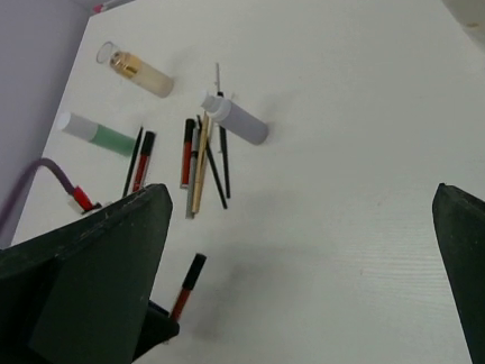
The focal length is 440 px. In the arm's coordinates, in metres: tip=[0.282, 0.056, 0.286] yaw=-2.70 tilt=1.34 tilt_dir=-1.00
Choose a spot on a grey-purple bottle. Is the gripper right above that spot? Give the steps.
Grey-purple bottle: at (238, 118)
Going straight down, the gripper lands at: (480, 280)
Gap right in the picture ≈ -0.227 m
Gap up in the picture ≈ 0.190 m
Picture right, in the arm's axes = (cos(yaw), sin(yaw)) = (cos(-2.70), sin(-2.70)) = (-0.904, -0.427)
Picture up, in the arm's axes = (-sin(yaw), cos(yaw)) = (0.427, -0.904)
Move = gap right × picture right + gap up × picture up = -0.227 × (-0.904, -0.427) + 0.190 × (0.427, -0.904) = (0.286, -0.075) m
Target = tip + move = (0.282, 0.056) + (0.286, -0.075) = (0.568, -0.019) m
Length of the move = √(0.286² + (-0.075)²) = 0.296 m
Lined up (within 0.02 m)? 0.296 ≥ 0.02, so no
